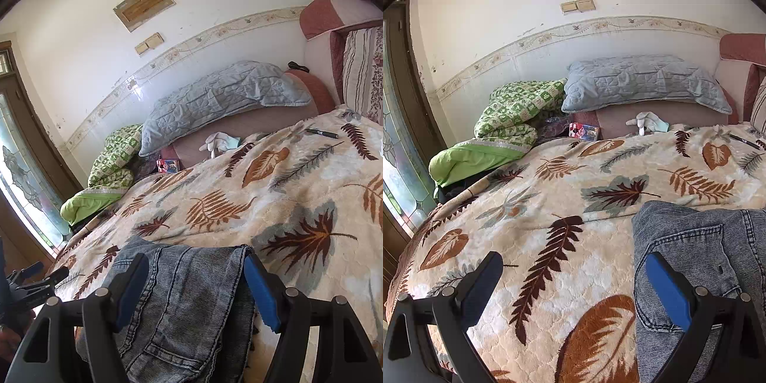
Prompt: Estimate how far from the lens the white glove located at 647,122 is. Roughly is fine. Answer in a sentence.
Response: The depth at the white glove located at 647,122 is 62 cm.

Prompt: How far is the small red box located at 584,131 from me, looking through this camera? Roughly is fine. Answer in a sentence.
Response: The distance from the camera to the small red box located at 584,131 is 68 cm.

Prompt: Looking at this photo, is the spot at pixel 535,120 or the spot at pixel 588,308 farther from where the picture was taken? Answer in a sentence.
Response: Between the spot at pixel 535,120 and the spot at pixel 588,308, the more distant from the lens is the spot at pixel 535,120.

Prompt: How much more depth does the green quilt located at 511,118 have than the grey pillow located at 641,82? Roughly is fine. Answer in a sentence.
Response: The depth of the green quilt located at 511,118 exceeds that of the grey pillow located at 641,82 by 10 cm.

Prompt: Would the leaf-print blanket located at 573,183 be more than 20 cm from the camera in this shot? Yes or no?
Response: Yes

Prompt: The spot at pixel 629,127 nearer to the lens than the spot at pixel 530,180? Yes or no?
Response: No

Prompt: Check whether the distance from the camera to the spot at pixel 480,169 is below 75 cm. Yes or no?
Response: Yes

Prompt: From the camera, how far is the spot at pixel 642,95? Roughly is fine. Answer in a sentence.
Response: The z-distance from the camera to the spot at pixel 642,95 is 54 cm.

